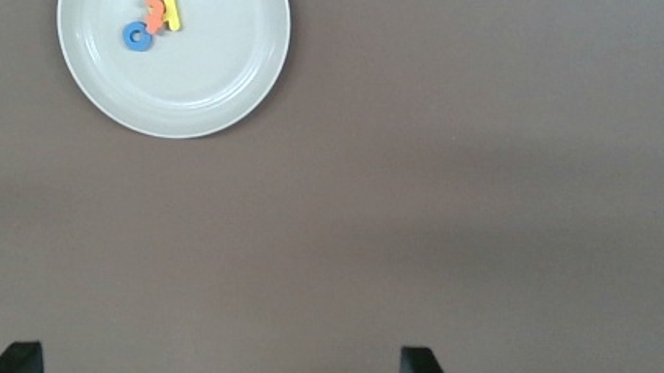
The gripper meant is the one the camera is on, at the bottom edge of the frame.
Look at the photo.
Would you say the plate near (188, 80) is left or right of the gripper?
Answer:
left
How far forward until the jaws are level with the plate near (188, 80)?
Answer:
39.6 centimetres
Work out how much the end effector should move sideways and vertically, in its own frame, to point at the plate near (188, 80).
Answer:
5.6 centimetres left, 6.7 centimetres up
